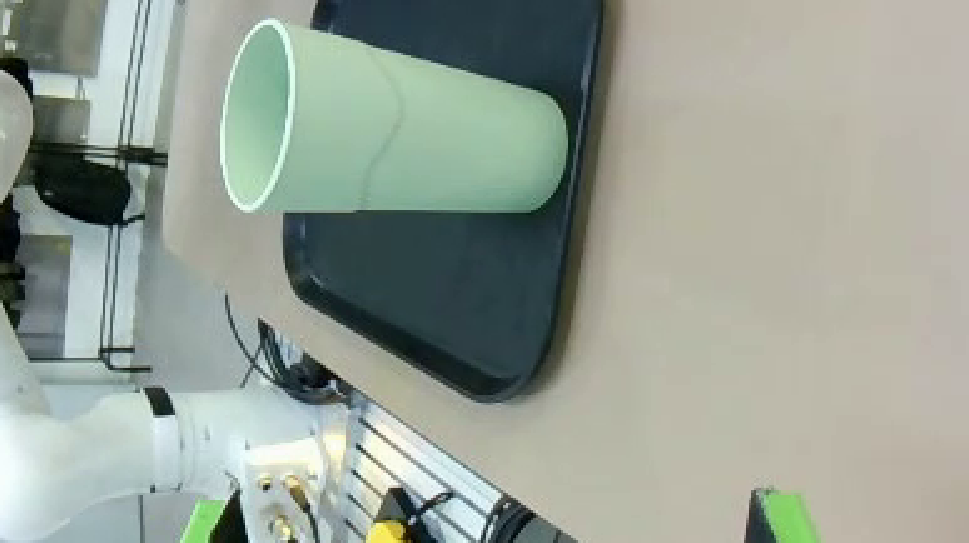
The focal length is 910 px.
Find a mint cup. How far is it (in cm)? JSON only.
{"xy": [339, 123], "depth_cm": 37.7}
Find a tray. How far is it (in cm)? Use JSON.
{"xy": [456, 291], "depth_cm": 54.5}
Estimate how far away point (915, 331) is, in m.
0.30
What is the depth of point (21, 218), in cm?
388.9
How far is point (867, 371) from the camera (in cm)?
32.0
